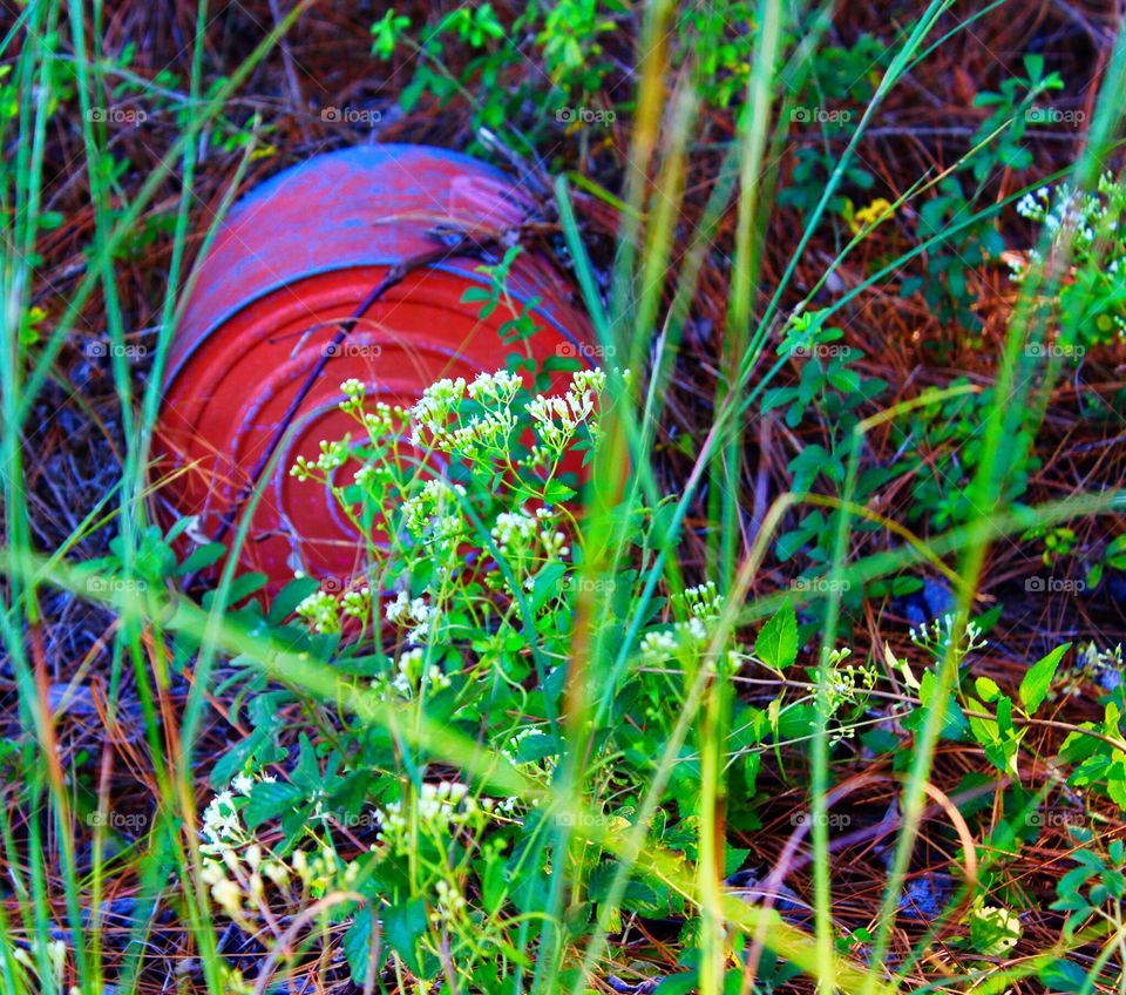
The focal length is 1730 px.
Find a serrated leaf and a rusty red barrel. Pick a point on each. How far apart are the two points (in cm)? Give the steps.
Serrated leaf: at (1040, 678), depth: about 103.3 cm
Rusty red barrel: at (302, 324), depth: about 136.4 cm
Offset in the image plane: about 55.0 cm
Depth offset = 136.4 - 103.3 = 33.1 cm
Total distance = sqrt(offset in the image plane^2 + depth offset^2) = sqrt(55.0^2 + 33.1^2) = 64.2 cm
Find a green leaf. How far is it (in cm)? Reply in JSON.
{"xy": [406, 932], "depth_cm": 92.0}
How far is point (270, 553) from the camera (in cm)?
139.2
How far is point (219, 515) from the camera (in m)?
1.350
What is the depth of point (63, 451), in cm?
157.9
